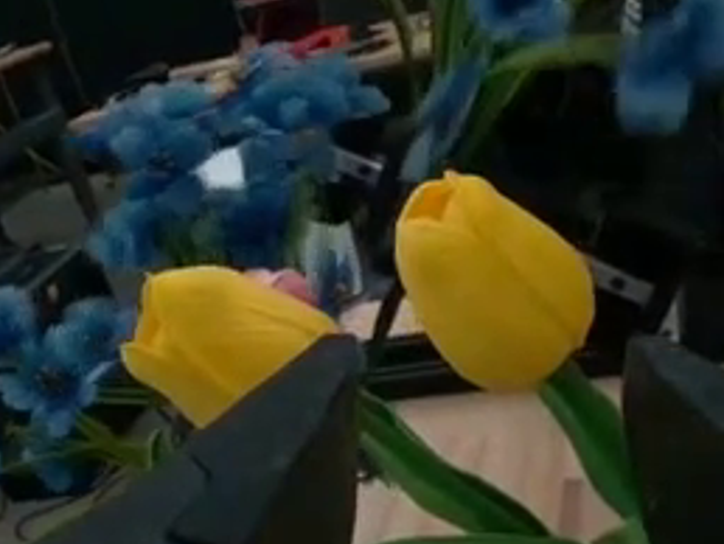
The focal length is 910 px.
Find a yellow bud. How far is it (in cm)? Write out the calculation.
Position in the image: (495, 281)
Endpoints: (408, 204), (564, 361)
Apparent span = sqrt((564 - 408)^2 + (361 - 204)^2) = 221 px
True span ≈ 4.4 cm
Distance = focal length * true span / apparent span = 910 * 4.4 / 221 = 18.1 cm
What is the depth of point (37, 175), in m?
4.22
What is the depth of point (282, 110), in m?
0.29
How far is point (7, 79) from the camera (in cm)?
386.3
